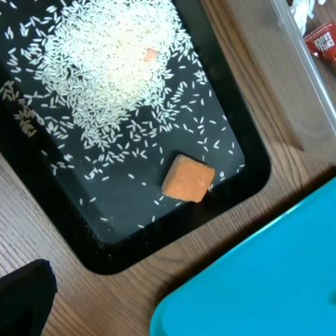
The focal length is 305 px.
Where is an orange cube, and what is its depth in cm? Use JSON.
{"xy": [186, 177], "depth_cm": 27.3}
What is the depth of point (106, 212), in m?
0.288
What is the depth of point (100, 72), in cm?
25.9
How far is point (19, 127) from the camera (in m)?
0.256
